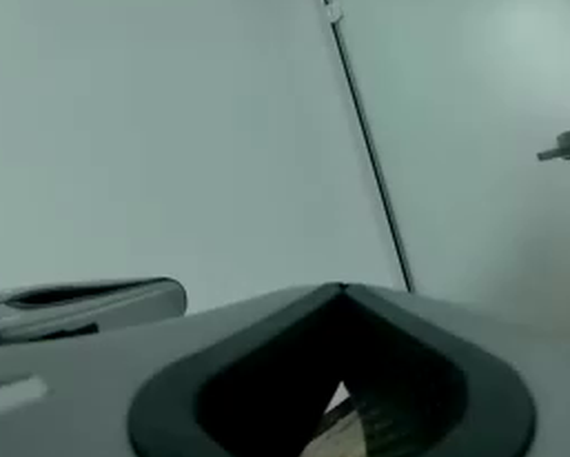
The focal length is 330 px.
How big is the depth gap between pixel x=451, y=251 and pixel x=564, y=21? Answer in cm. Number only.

56.4

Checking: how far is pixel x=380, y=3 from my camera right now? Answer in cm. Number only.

92.7

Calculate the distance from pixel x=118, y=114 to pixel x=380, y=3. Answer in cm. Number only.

102.5

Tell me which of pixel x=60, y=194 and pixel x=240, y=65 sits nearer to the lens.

pixel x=60, y=194

